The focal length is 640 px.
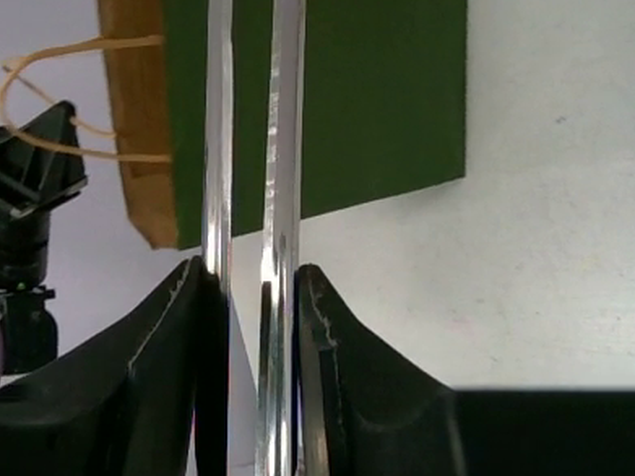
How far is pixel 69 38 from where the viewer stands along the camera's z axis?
948 mm

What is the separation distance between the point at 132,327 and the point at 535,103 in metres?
0.45

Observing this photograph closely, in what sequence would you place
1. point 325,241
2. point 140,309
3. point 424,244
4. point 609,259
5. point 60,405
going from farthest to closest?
point 325,241
point 424,244
point 609,259
point 140,309
point 60,405

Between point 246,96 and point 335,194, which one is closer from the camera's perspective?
point 246,96

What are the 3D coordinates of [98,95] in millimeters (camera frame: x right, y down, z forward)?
(-366, -238, 1028)

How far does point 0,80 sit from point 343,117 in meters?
0.72

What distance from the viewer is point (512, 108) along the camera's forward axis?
1.651ft

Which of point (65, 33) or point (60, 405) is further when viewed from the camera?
point (65, 33)

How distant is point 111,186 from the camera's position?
1.02 metres

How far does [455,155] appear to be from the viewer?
21.69 inches

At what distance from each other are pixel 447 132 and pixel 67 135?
318 mm

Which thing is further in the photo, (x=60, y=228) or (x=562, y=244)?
(x=60, y=228)

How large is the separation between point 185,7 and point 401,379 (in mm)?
343

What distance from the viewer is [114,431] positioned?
6.6 centimetres

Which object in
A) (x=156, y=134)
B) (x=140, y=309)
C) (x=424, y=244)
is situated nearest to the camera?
(x=140, y=309)

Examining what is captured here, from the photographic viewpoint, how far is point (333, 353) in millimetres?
91

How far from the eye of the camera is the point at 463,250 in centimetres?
58.8

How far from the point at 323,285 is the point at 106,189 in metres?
0.96

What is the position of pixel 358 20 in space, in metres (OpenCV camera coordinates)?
(0.029, -0.158, 0.456)

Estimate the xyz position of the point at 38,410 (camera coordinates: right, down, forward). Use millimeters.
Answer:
(-28, 17, 63)

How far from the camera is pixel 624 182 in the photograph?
442mm

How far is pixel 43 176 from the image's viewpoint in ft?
1.73

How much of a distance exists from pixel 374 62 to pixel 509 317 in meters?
0.25
